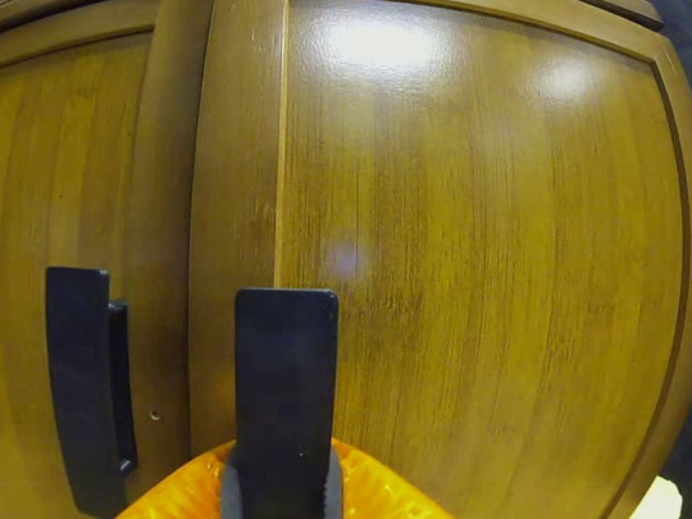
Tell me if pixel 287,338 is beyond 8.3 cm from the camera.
yes
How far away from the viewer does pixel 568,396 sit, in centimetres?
18.1 cm
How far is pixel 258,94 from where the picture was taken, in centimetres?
16.1 cm
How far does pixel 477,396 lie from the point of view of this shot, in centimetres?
17.7 cm
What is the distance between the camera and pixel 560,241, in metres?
0.179 m
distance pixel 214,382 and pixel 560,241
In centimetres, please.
17.1 cm
